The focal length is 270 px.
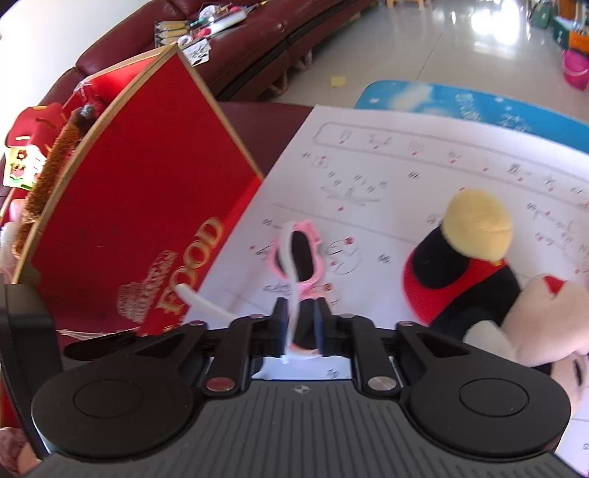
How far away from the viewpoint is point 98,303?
7.32 inches

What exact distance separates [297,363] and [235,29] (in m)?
1.463

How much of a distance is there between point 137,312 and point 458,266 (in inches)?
10.81

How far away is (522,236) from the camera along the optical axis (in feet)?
0.640

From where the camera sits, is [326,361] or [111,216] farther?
[326,361]

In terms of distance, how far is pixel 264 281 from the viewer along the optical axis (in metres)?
0.268

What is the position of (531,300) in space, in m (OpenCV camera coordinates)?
(0.122, 0.033, 0.106)

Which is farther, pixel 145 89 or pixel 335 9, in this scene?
pixel 335 9

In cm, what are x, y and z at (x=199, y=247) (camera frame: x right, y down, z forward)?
(-11.2, 1.0, 28.4)

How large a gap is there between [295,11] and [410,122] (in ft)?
4.500

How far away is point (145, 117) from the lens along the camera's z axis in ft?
0.563

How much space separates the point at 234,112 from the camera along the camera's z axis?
554 millimetres

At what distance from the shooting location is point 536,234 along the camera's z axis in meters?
0.189

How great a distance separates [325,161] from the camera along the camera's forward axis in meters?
0.316

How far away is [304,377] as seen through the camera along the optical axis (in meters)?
0.211

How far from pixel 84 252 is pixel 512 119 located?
1.570ft

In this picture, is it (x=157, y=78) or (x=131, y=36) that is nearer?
(x=157, y=78)

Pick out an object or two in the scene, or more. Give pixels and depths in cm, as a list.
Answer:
- worktop [265,121]: 47.9 cm
- red box [147,206]: 20.8 cm
